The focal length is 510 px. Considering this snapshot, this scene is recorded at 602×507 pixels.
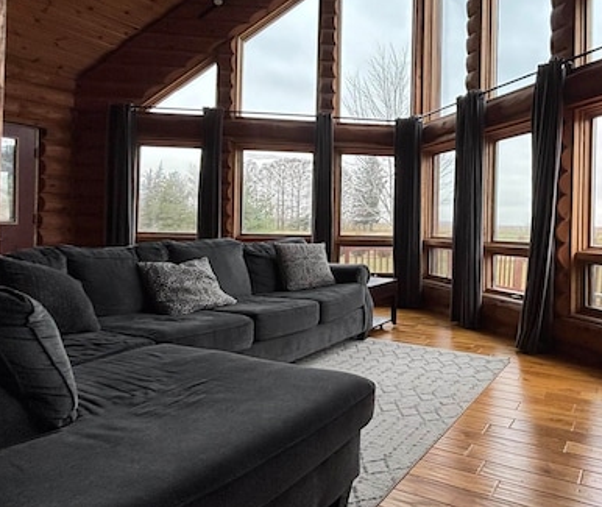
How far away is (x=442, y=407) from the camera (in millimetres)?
2815

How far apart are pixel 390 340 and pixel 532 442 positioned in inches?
79.7

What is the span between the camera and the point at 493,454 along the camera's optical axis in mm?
2250

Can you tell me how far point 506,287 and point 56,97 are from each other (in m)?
5.34

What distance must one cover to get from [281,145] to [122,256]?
3.15 metres

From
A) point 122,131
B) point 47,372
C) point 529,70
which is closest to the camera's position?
point 47,372

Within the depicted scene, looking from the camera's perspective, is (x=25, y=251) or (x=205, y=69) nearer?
(x=25, y=251)

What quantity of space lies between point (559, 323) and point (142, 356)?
320 cm

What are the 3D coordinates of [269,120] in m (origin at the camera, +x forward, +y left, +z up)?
(6.06, 0.36, 1.59)

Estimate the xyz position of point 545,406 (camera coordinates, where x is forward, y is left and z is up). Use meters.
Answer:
(2.82, -1.39, -0.87)

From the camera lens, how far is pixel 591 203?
151 inches

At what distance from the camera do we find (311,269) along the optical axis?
4.36m

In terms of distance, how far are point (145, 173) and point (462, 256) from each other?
3874mm

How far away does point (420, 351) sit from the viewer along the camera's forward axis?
397 cm

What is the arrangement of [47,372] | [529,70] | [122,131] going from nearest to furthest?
1. [47,372]
2. [529,70]
3. [122,131]

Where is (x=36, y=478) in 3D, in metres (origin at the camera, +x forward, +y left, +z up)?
(1.15, 0.54, -0.46)

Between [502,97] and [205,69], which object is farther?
[205,69]

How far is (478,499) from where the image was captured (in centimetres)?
189

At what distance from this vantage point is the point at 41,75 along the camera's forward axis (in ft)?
19.1

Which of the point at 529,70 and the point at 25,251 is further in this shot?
the point at 529,70

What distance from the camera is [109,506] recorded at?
1033 mm

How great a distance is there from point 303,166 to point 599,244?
3.49 metres

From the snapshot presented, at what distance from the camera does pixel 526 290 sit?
4020 millimetres
